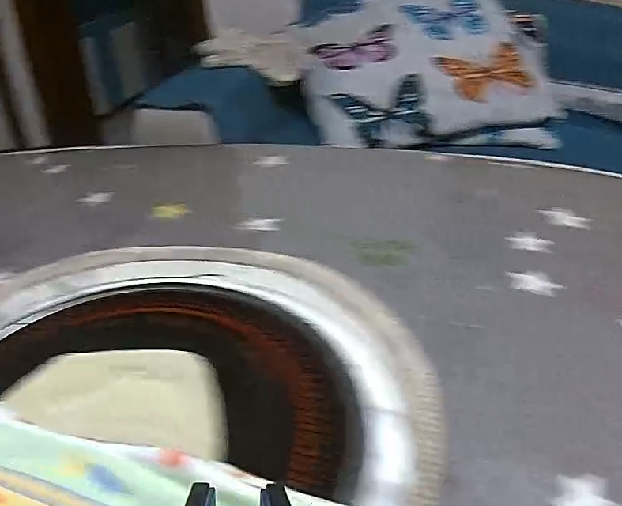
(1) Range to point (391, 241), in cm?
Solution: 36.5
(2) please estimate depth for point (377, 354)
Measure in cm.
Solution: 27.2
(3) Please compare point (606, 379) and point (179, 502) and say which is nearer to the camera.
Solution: point (179, 502)
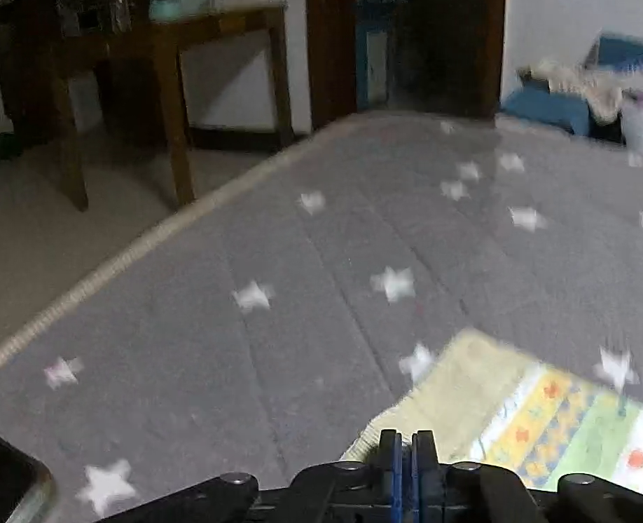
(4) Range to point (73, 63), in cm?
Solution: 195.4
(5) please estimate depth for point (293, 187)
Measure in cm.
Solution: 43.0
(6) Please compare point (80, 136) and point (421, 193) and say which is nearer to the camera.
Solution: point (421, 193)
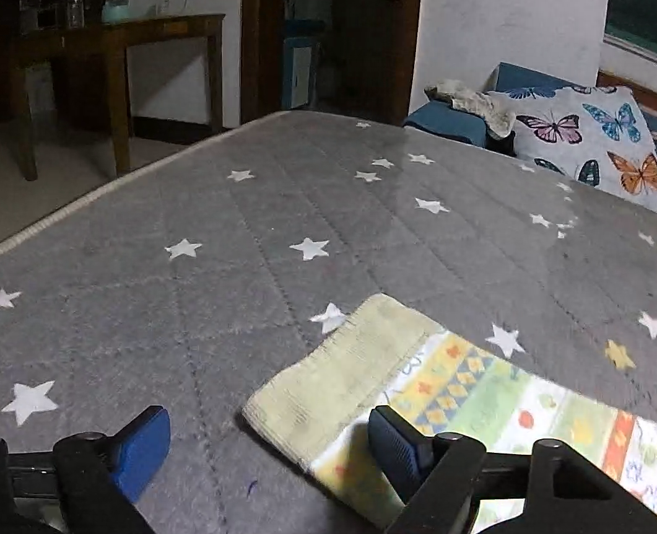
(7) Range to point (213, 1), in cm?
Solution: 205.1
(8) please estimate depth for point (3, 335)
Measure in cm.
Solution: 19.2
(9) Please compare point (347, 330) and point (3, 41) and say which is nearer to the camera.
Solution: point (347, 330)
